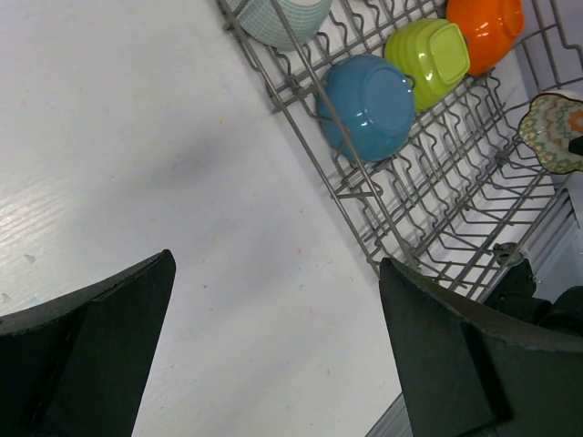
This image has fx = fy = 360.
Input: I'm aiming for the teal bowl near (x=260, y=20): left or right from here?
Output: The side of the gripper that the teal bowl near (x=260, y=20) is on is the left.
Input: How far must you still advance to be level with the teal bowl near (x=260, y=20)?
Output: Along where the gripper points, the separation between its tips and the teal bowl near (x=260, y=20) is 25.1 centimeters.
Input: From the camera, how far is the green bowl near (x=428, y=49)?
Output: The green bowl near (x=428, y=49) appears at a camera distance of 38.8 centimeters.
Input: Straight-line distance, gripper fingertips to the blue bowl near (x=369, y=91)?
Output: Measured from the fingertips, the blue bowl near (x=369, y=91) is 25.5 centimeters away.
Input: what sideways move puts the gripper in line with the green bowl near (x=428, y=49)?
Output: To be in line with the green bowl near (x=428, y=49), the fingertips should slide 15.3 centimeters right.
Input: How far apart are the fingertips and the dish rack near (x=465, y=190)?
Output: Measured at the fingertips, my distance to the dish rack near (x=465, y=190) is 43.7 centimeters.
